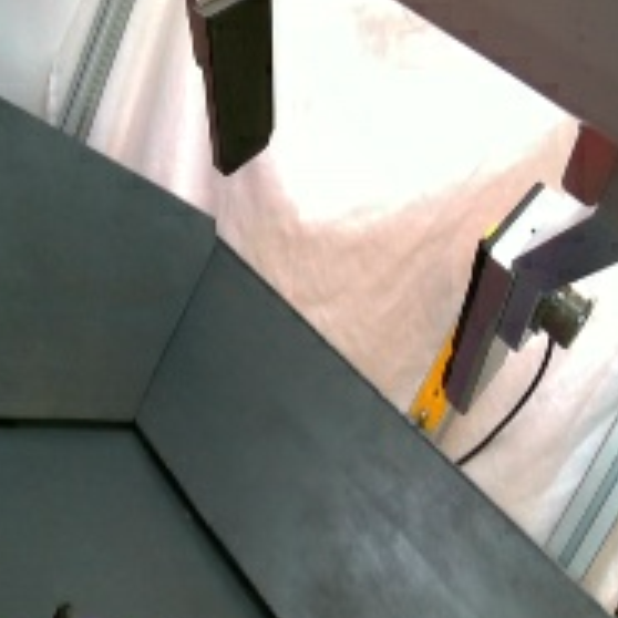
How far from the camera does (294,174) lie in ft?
2.372

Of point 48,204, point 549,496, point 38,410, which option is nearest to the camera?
point 38,410

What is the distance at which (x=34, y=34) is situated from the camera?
3.080 ft

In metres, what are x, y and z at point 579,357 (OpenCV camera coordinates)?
(0.286, 0.038, 0.546)

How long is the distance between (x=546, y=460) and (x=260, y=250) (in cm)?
41.3

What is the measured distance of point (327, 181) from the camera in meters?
0.698

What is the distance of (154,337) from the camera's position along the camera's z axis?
55.8cm

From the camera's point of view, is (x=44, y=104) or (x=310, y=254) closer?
(x=310, y=254)

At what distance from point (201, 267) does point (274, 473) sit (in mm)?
237

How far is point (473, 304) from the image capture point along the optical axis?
0.120m

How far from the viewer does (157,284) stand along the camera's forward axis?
1.877 feet

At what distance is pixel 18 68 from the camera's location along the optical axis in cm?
93.5

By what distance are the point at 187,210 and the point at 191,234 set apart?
0.022 meters

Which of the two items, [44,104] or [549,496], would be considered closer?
[549,496]

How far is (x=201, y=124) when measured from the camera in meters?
0.827

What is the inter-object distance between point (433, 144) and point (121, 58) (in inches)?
23.70

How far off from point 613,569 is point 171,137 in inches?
29.36

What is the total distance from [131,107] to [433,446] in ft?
2.286

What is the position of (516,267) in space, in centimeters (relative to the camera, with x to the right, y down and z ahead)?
(4.3, -0.6, 10.8)

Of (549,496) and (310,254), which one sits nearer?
(549,496)

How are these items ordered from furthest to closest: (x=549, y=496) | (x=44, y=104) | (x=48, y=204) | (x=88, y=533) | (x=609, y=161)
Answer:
(x=44, y=104) > (x=549, y=496) > (x=48, y=204) > (x=88, y=533) > (x=609, y=161)

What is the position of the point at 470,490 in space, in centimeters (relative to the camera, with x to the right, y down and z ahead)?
(15.2, 12.8, 48.3)

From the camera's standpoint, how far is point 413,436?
0.515 metres
